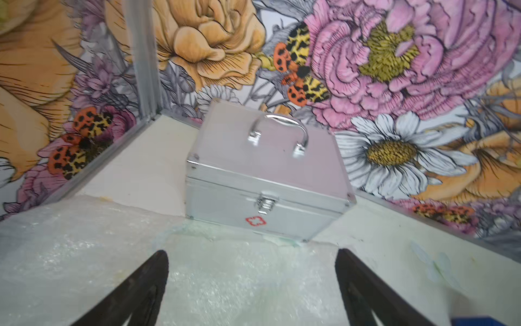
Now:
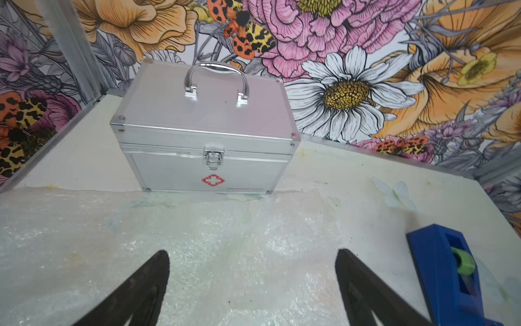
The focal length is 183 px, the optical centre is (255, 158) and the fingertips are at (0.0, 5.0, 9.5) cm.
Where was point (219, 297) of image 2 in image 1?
out of view
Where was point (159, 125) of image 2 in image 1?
[227, 168]
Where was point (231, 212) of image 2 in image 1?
[268, 257]
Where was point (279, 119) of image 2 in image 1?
[334, 177]
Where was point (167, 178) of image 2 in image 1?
[214, 211]
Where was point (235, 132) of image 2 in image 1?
[294, 185]
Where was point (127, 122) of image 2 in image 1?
[200, 161]
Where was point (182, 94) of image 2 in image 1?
[245, 138]
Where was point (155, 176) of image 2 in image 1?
[205, 208]
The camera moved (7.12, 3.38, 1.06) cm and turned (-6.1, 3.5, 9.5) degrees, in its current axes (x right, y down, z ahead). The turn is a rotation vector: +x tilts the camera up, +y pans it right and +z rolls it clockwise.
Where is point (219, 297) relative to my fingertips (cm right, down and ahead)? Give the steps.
In image 1: out of view, so can't triangulate
Depth by eye: about 26.7 cm
Right of the camera: about -5.3 cm
Down from the camera: about 19.1 cm
Offset = (right, down, depth) - fingertips = (-5.3, 19.1, 26.7) - (0.0, 5.0, 9.5) = (-5.3, 14.1, 17.2) cm
Between the fingers? no
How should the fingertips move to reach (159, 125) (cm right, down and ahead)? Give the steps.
In image 1: (227, 168)
Lens distortion: small
Corrected for the turn = (227, 168) rotated by (6.1, -3.5, -9.5) degrees = (216, 154)
Parallax in x = 216 - 159 = 57 px
Pixels from centre = 216 - 255 = -39 px
Depth = (focal length * move right - pixels from centre * move ahead) / parallax = (183 * 7.12 - (-39) * 1.06) / 57 = (1302.96 - (-41.34)) / 57 = 1344.3 / 57 = 23.6 cm
Right of the camera: about -12.4 cm
Down from the camera: about -4.0 cm
Offset = (right, down, depth) - fingertips = (-12.4, -4.0, 23.6) - (0.0, 5.0, 9.5) = (-12.4, -9.0, 14.1) cm
Between the fingers? no
